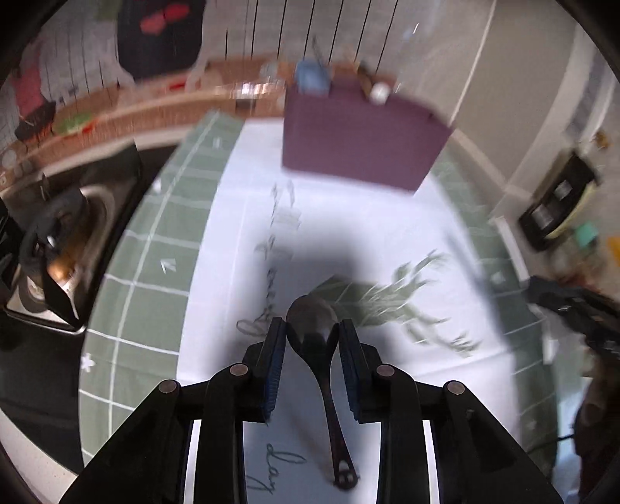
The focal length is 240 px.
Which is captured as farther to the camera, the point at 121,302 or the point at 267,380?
the point at 121,302

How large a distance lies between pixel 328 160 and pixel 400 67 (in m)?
0.252

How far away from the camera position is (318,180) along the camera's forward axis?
26.5cm

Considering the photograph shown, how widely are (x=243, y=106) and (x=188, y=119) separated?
0.100m

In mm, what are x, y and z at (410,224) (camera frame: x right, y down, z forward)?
(111, -42, 249)

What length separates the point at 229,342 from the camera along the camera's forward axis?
0.504ft

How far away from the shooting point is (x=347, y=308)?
18.3 centimetres

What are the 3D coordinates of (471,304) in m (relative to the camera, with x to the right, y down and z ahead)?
(0.164, 0.043, 0.200)

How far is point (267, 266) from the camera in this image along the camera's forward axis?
7.62 inches

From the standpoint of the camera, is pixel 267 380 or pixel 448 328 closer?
pixel 267 380

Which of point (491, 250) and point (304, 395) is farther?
point (491, 250)

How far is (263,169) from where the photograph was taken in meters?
0.263

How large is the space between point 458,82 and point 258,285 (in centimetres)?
49.1

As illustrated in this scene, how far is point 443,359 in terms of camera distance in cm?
16.5

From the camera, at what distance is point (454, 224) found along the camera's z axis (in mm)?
265

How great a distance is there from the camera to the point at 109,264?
14.8cm

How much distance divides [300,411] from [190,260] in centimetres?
14.4
